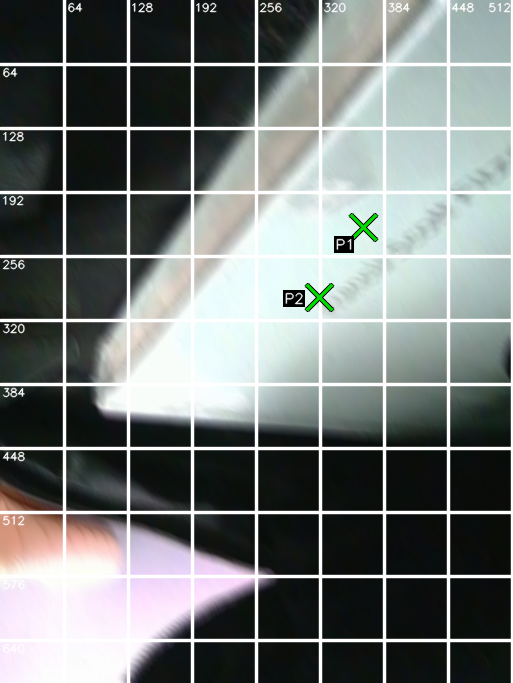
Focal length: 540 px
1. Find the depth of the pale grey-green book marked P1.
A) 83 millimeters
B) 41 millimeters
A) 83 millimeters
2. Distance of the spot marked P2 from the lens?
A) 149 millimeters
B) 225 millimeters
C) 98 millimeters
C) 98 millimeters
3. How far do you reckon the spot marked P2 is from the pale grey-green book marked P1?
18 millimeters
